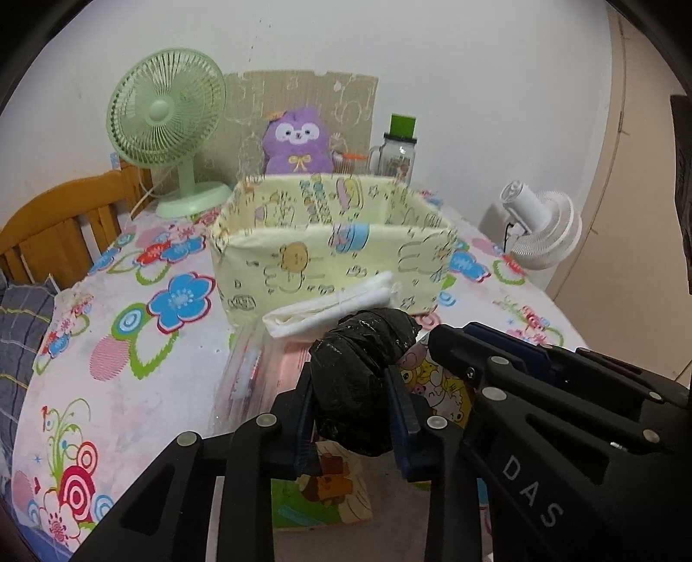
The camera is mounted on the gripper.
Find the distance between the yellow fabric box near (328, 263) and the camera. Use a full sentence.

Measured from the camera, the yellow fabric box near (328, 263) is 0.194 m away.

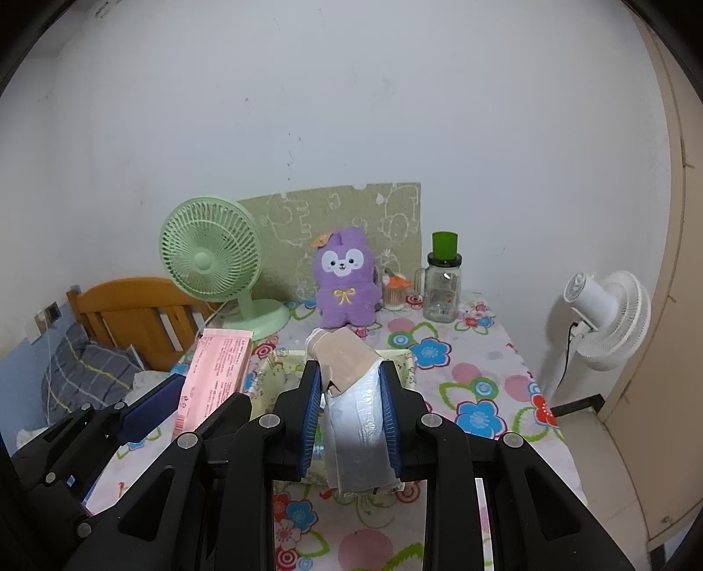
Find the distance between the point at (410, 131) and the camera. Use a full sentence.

Measured from the camera, the point at (410, 131) is 0.505 m away.

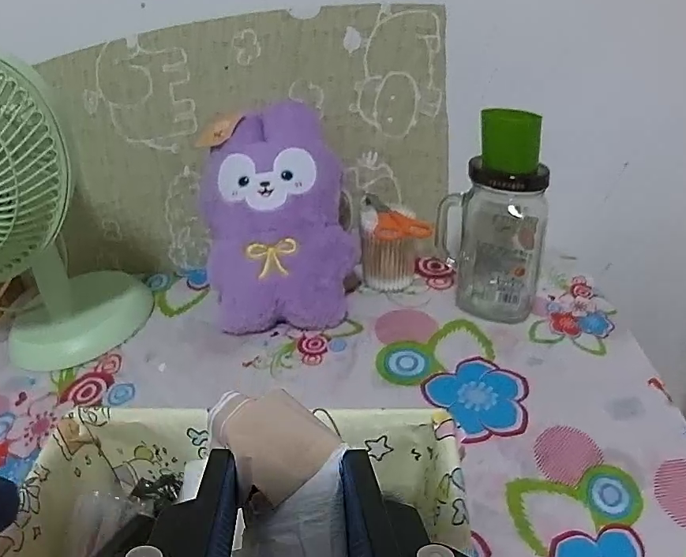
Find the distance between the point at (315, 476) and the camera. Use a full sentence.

Measured from the camera, the point at (315, 476) is 0.110 m away.

